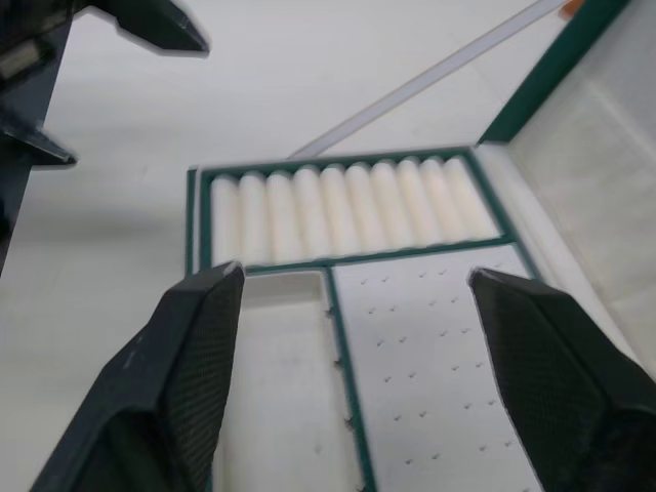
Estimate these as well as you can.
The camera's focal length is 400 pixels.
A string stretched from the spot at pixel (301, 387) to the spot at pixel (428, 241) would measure 9 cm.
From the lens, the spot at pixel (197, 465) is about 7 cm away.
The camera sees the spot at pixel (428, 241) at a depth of 20 cm.
